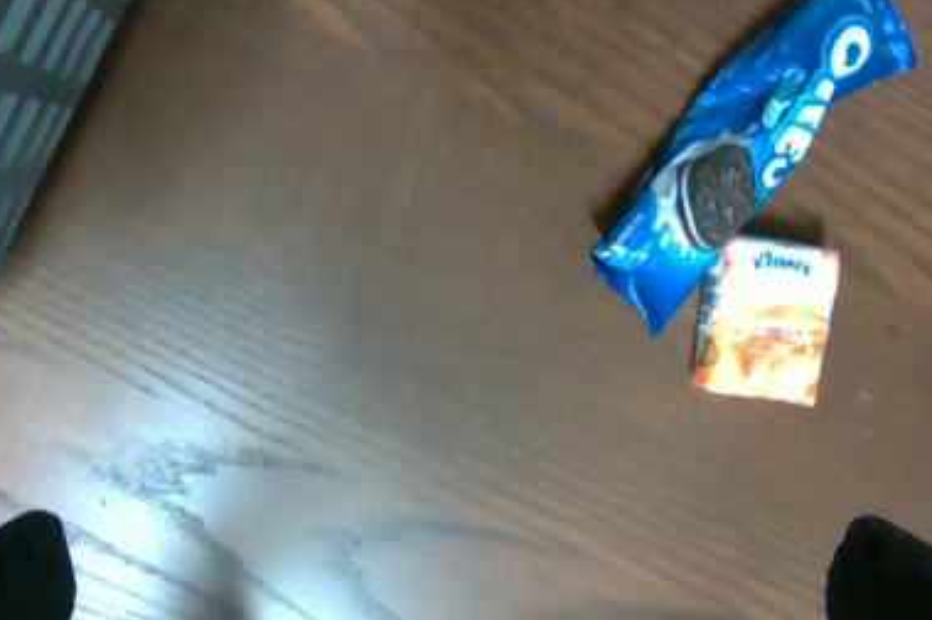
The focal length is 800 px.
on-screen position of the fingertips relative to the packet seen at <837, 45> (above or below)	below
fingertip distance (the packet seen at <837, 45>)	13 in
